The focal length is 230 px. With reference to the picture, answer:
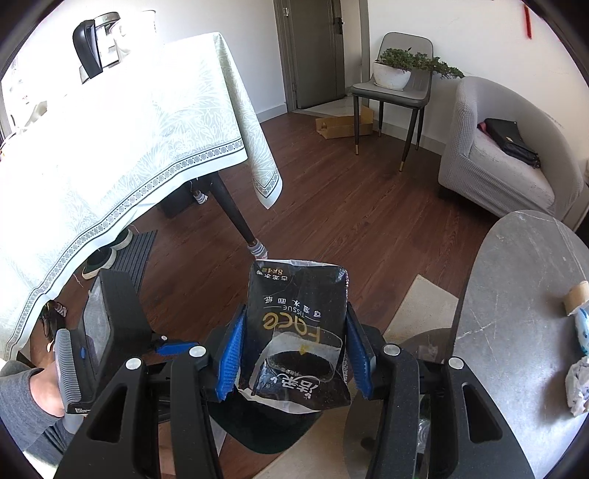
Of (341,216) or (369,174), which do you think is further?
(369,174)

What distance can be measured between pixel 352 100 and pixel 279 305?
2831 millimetres

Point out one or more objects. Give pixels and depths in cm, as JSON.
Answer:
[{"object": "black tissue packet", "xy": [295, 306], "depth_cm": 10.5}]

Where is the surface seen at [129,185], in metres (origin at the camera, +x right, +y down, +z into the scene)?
(-0.292, -0.112, 0.311)

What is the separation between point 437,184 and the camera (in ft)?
3.406

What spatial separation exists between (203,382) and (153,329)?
2.645 feet

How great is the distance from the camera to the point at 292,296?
0.108 metres

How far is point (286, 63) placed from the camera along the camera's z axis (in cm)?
157.6

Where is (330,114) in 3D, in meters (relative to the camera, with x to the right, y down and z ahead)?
(0.338, -1.247, 1.824)

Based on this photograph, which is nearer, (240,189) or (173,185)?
(173,185)

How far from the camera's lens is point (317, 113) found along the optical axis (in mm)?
1873

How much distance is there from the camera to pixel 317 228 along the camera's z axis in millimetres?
898

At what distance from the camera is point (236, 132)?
389mm

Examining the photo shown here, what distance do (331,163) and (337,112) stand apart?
1040 millimetres

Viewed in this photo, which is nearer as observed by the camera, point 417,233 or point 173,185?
point 173,185

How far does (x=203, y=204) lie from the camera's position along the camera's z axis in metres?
1.091

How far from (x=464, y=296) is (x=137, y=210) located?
0.481 metres

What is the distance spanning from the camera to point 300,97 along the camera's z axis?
1904 millimetres
